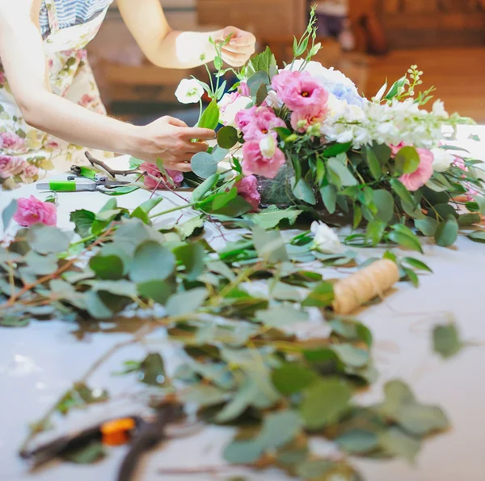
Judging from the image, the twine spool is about ten centimetres long.
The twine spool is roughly four centimetres across.
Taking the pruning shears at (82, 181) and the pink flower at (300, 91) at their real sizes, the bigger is the pruning shears.
